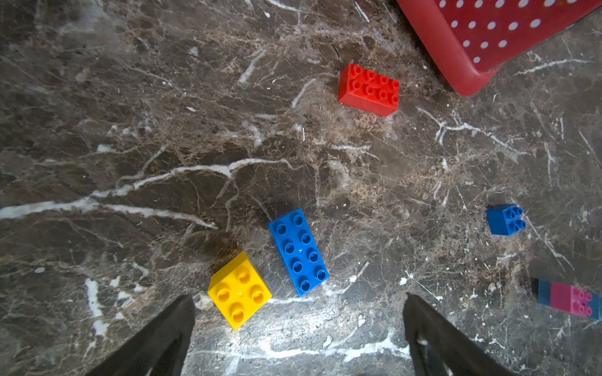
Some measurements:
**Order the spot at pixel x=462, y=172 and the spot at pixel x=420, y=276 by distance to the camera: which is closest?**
The spot at pixel x=420, y=276.

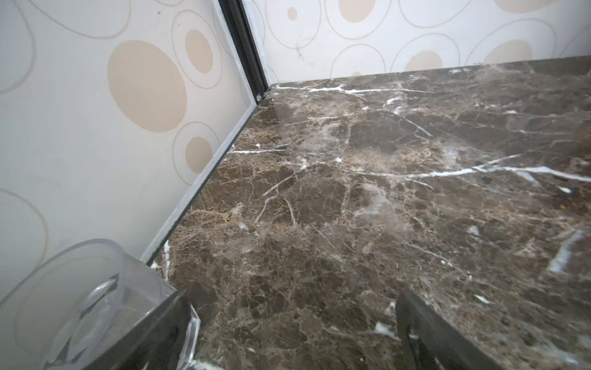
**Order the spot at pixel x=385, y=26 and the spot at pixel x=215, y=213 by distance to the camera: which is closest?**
The spot at pixel x=215, y=213.

